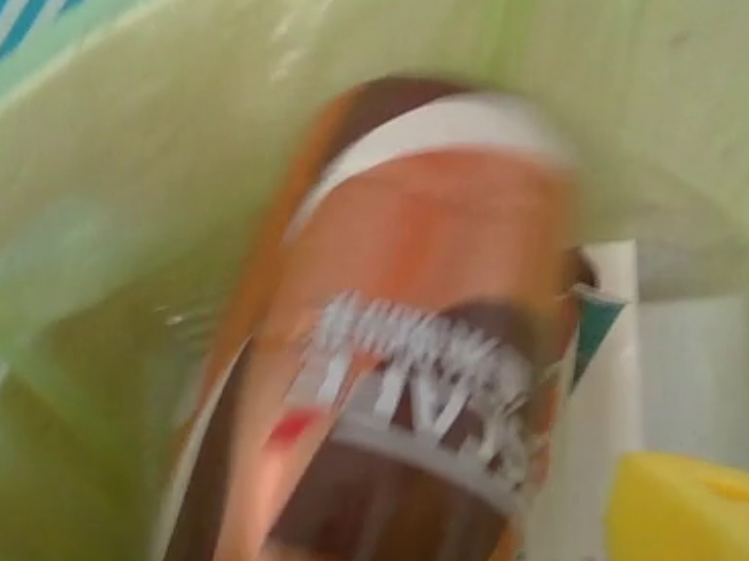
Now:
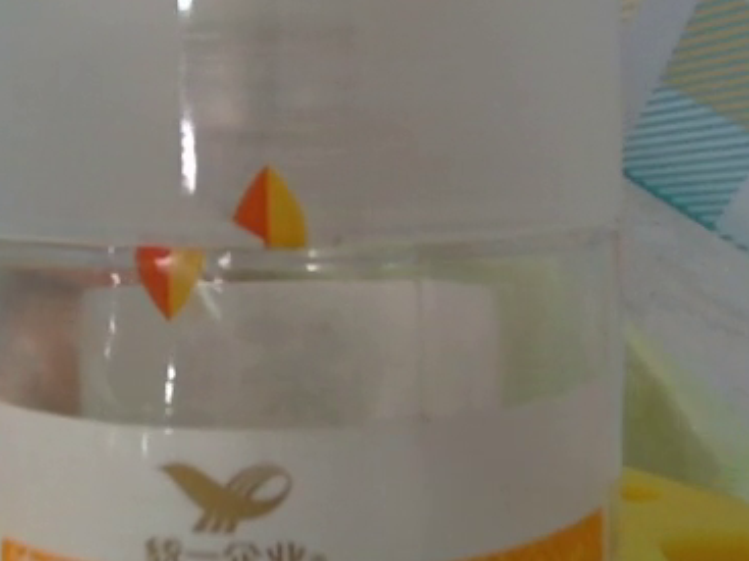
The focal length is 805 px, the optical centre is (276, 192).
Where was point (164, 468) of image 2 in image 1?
out of view
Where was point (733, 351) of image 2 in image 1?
out of view
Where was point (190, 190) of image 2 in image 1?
out of view
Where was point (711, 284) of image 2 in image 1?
out of view
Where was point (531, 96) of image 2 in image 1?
out of view
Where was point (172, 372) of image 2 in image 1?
out of view
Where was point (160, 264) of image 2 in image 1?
out of view
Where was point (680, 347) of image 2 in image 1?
out of view
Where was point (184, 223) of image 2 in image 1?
out of view
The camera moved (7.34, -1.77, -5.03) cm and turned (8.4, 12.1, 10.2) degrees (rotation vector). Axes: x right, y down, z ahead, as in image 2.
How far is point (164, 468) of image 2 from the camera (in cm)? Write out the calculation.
Same point in image 1: out of view, so can't triangulate
Depth by eye ≈ 4.8 cm
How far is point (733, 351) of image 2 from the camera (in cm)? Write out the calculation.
Same point in image 1: out of view, so can't triangulate
Depth by eye ≈ 52.9 cm
